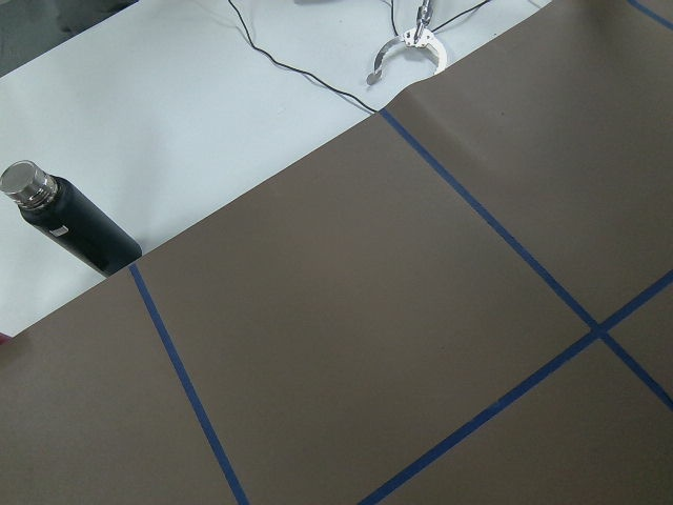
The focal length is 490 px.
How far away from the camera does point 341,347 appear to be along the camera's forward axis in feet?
1.789

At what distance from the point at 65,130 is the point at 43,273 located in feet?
0.995

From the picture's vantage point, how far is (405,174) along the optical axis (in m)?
0.636

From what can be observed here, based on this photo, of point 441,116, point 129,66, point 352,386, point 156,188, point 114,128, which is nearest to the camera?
point 352,386

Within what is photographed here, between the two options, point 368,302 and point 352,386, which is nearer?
point 352,386

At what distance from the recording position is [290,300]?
58.1 cm

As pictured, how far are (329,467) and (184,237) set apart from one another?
0.343m

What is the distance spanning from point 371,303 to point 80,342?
36.0 centimetres

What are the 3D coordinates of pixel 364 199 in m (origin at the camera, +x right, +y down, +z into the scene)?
(0.035, -0.072, 0.628)

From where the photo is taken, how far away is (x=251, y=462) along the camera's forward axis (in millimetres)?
506

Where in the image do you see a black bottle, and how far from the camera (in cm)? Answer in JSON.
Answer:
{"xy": [74, 215], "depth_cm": 62.2}

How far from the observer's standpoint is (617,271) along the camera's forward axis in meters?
0.534

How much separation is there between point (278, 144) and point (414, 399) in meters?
0.493

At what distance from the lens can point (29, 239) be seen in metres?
0.798

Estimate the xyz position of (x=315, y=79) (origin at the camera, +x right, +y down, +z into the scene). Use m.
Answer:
(-0.038, -0.315, 0.876)

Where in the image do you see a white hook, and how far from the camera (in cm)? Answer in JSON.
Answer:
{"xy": [411, 39], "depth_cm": 86.9}

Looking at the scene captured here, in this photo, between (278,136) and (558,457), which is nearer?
(558,457)

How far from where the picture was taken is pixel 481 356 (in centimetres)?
51.7

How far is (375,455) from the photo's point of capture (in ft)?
1.609
